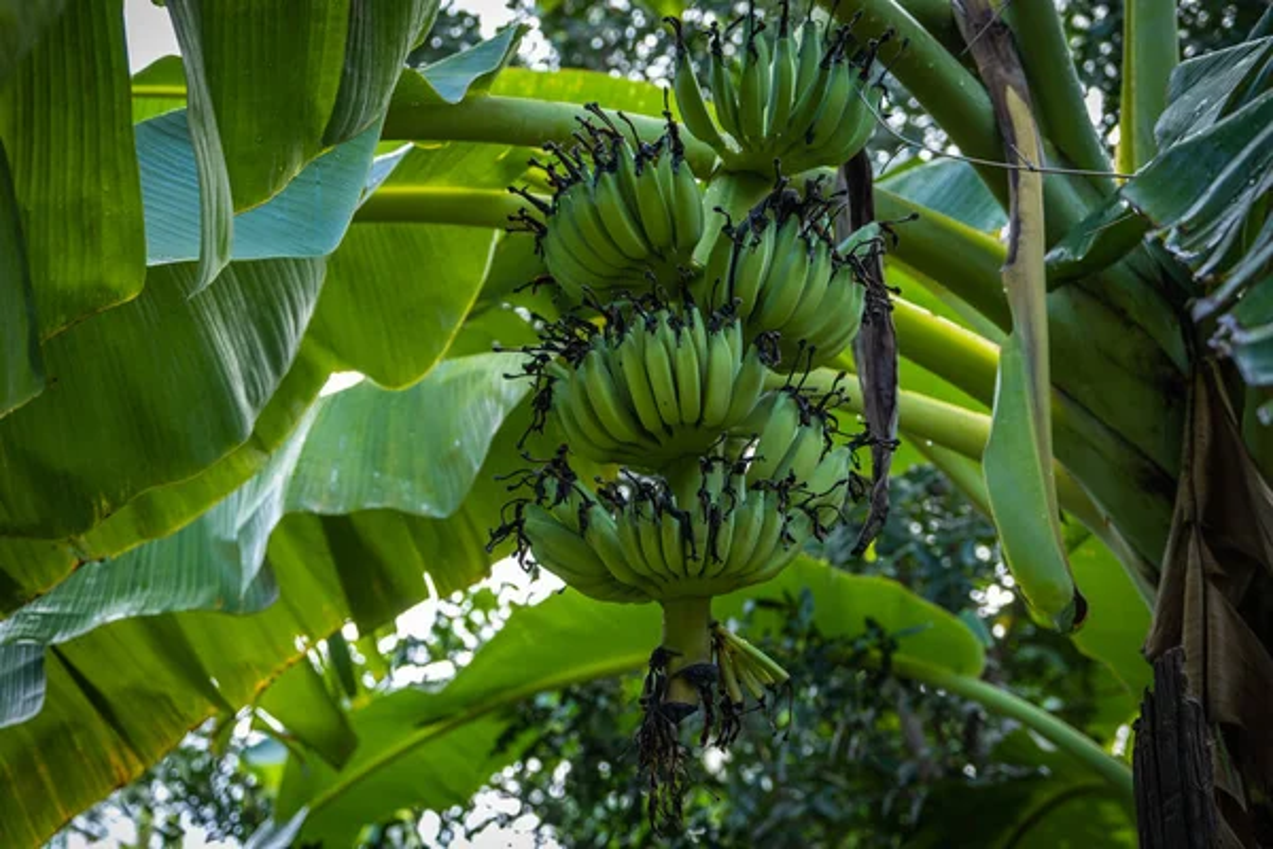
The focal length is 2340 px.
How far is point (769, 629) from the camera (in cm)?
393.4
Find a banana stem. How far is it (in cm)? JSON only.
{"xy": [686, 646], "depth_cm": 210.2}
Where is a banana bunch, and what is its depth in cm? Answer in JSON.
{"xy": [669, 535], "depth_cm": 210.0}
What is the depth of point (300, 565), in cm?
339.4
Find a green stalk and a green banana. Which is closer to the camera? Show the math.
Green stalk: at (516, 126), depth ≈ 267.2 cm
Green banana: at (692, 92), depth ≈ 234.1 cm
Depths: 234.1 < 267.2
Closer: green banana
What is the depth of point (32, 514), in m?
2.69
